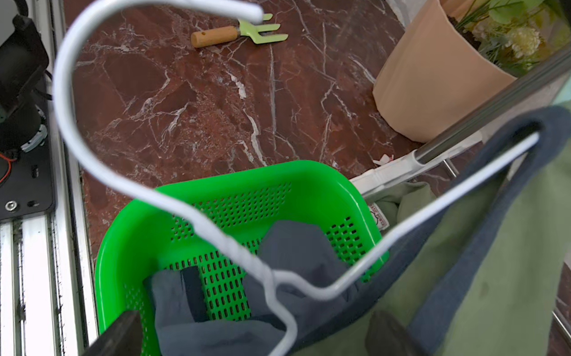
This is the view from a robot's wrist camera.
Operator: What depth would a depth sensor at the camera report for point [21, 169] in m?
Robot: About 0.299 m
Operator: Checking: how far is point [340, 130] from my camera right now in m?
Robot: About 0.517 m
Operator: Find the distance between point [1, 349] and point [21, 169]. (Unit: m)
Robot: About 0.160 m
